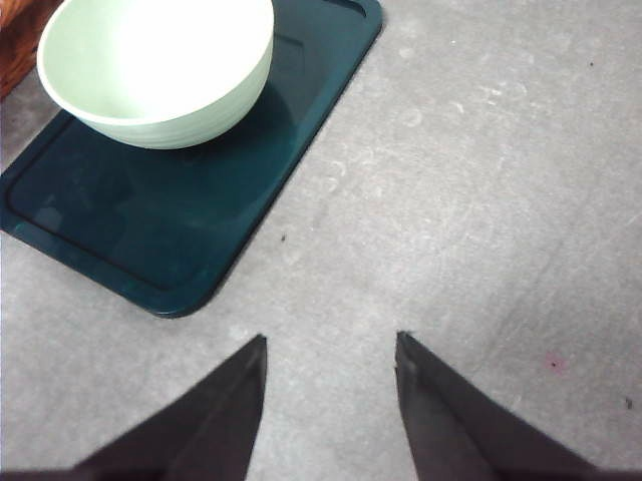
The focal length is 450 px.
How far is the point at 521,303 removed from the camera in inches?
9.62

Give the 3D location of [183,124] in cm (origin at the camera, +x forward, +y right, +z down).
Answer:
(23.6, -7.6, -5.9)

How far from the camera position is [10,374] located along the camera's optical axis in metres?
0.243

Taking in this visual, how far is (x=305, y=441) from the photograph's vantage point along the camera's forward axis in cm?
22.3

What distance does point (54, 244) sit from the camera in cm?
26.6

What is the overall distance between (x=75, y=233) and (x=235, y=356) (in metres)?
0.209

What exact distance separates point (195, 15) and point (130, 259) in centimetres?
16.3

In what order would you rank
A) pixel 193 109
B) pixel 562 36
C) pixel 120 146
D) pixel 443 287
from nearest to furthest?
pixel 193 109 < pixel 443 287 < pixel 120 146 < pixel 562 36

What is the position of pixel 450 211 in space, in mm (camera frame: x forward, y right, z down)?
(269, 72, -16)

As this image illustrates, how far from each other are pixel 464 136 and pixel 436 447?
236 mm

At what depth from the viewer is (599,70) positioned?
0.305 m

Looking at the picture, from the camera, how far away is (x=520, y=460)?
2.70 inches

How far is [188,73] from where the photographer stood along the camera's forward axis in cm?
30.5

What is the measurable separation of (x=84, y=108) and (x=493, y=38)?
0.883ft

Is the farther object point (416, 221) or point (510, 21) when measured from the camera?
point (510, 21)

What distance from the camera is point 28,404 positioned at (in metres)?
0.236

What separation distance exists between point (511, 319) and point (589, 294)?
0.148 ft

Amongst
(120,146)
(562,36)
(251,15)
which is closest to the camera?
(251,15)

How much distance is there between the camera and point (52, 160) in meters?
0.295

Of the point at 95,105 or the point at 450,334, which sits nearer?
the point at 450,334

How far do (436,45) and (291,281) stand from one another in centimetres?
19.9

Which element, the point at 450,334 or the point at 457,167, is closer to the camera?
the point at 450,334

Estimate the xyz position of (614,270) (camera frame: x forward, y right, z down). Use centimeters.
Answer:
(24.9, 15.5, 1.7)
